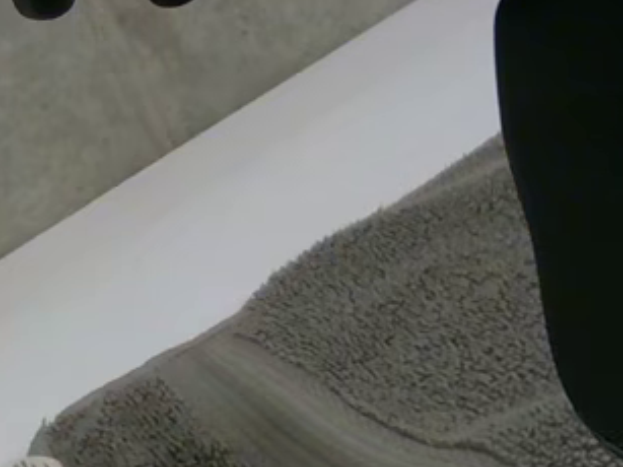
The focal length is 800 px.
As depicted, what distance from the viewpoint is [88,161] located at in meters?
0.667

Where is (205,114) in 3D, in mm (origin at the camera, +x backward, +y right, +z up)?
(-715, -95, 105)

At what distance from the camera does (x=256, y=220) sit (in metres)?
0.475

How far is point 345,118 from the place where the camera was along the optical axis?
56.6cm

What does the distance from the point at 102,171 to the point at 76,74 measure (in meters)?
0.083

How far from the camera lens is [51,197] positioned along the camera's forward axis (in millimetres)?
655

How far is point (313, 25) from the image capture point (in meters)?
0.757

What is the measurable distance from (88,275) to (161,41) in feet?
0.851

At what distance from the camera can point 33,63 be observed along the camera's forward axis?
2.073 feet

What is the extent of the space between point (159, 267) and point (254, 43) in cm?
32.2

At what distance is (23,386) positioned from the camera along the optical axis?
1.322ft

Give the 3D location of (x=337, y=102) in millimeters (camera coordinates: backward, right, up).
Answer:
(-611, 18, 96)

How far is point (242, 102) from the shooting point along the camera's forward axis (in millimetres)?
730

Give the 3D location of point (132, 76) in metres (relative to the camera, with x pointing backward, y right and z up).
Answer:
(-0.677, -0.152, 0.134)

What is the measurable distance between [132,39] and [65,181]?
132 millimetres

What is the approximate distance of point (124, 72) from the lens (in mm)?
672
